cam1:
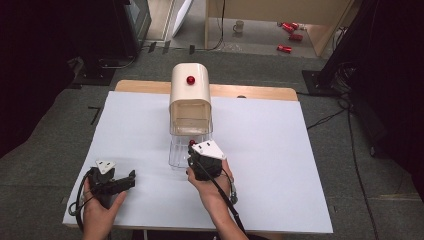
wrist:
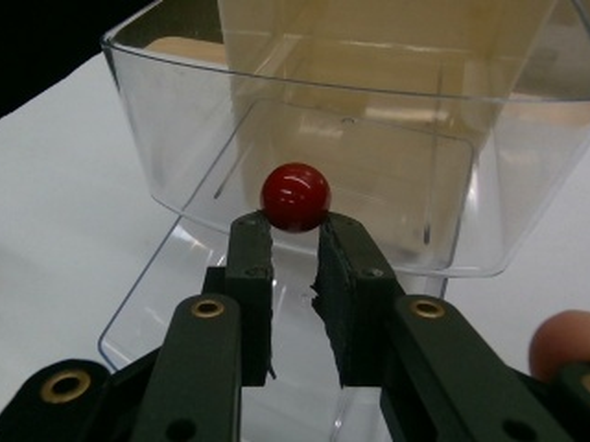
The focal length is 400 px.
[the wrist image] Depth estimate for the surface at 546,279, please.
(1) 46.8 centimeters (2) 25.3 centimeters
2

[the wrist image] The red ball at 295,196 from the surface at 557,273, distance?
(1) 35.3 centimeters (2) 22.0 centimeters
2

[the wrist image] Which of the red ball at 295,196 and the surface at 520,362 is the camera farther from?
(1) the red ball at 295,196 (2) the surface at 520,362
2

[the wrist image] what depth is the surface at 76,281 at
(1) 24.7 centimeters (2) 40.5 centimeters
1

